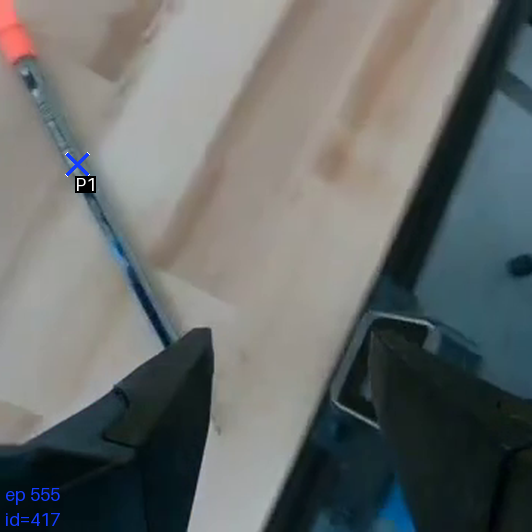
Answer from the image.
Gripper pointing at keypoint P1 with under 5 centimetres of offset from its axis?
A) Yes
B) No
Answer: B) No
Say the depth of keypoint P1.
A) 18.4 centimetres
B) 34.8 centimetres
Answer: A) 18.4 centimetres
